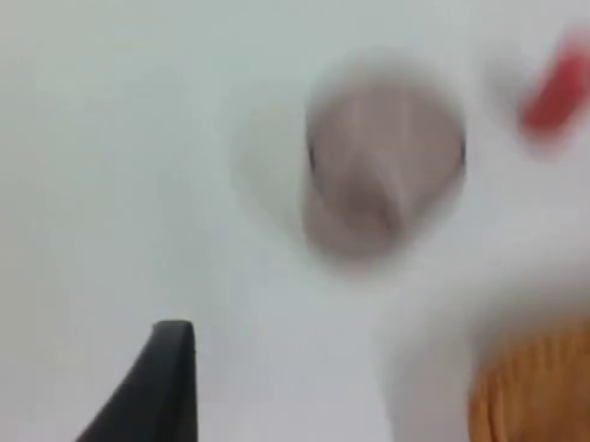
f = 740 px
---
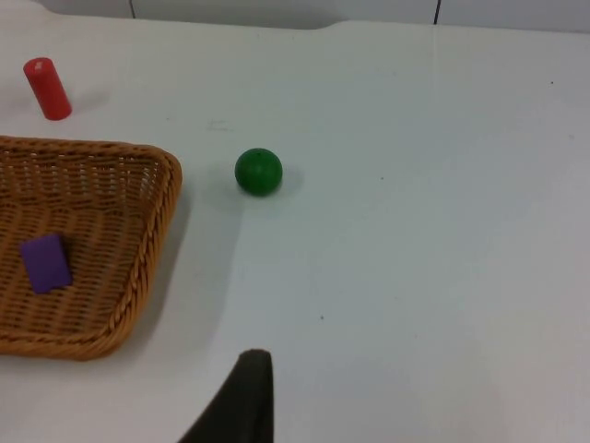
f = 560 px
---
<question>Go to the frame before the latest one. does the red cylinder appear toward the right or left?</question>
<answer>right</answer>
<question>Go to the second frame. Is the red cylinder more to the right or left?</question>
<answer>left</answer>
